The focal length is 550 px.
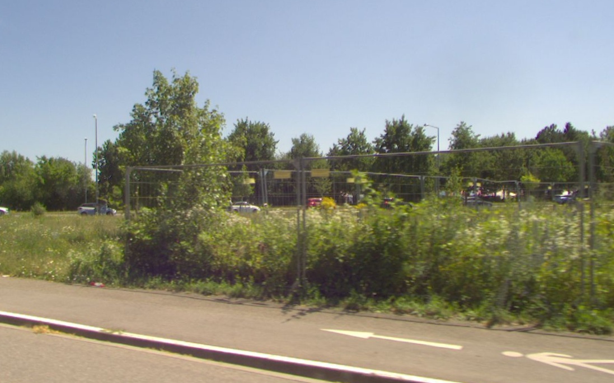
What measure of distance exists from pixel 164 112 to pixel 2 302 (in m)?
10.1

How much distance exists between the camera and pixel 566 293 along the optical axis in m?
6.98

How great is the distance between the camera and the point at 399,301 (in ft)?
25.0

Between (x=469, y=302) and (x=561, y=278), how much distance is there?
3.40 ft

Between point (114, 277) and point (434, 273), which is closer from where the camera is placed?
point (434, 273)

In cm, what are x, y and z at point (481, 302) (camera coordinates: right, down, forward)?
(210, 131, 713)

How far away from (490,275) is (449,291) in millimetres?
537

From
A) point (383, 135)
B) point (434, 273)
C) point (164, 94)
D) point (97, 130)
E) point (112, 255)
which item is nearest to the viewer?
point (434, 273)

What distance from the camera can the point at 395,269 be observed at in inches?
301

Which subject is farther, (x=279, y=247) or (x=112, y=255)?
(x=112, y=255)

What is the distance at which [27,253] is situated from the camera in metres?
11.3

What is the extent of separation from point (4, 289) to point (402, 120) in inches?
2346

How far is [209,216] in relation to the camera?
9274 mm

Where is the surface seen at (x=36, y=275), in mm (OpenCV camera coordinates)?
(-5010, 1511, 9576)

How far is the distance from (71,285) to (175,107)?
9035mm

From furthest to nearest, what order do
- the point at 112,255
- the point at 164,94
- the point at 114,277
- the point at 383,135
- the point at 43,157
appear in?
1. the point at 43,157
2. the point at 383,135
3. the point at 164,94
4. the point at 112,255
5. the point at 114,277

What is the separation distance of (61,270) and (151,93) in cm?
909

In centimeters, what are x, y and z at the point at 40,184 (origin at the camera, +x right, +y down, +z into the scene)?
(-3776, -97, 7336)

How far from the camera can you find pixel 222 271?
28.6 ft

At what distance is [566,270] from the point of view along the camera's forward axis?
7.16m

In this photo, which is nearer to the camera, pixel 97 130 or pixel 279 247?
pixel 279 247

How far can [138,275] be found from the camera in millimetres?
9133

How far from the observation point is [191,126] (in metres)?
16.4
